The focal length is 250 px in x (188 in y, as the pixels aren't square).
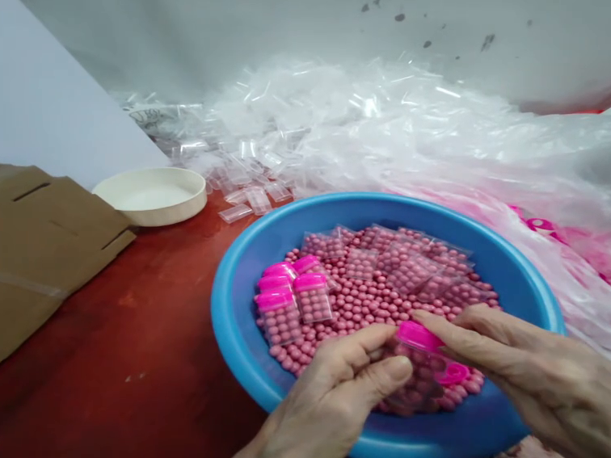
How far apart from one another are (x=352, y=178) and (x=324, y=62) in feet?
1.499

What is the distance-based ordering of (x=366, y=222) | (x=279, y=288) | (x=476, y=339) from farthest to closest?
(x=366, y=222) → (x=279, y=288) → (x=476, y=339)

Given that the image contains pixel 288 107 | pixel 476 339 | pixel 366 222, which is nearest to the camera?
pixel 476 339

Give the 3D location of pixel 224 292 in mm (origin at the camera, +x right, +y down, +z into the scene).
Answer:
(-76, 81, 252)

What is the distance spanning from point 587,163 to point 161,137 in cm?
80.1

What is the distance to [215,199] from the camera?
0.530 metres

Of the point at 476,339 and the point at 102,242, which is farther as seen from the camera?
the point at 102,242

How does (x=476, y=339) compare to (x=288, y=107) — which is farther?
(x=288, y=107)

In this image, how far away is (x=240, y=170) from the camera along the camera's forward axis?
1.762ft

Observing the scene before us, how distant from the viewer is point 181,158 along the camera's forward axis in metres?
0.588

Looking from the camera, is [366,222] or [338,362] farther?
[366,222]

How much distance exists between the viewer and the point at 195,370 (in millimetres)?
302

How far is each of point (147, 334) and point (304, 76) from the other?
2.255 ft

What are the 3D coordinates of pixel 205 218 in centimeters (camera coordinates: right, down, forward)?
(-18.5, -2.7, 48.7)

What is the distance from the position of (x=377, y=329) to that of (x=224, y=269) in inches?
6.56

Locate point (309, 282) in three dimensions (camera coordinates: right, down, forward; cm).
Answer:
(0.6, 8.5, 31.0)

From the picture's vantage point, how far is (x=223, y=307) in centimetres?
23.9

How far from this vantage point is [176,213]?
0.438 metres

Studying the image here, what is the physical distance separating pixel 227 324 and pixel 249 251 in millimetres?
106

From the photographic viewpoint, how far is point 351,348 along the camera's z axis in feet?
0.512

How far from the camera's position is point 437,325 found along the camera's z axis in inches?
6.06

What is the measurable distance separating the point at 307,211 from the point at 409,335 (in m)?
0.223

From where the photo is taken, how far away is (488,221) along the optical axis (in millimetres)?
296
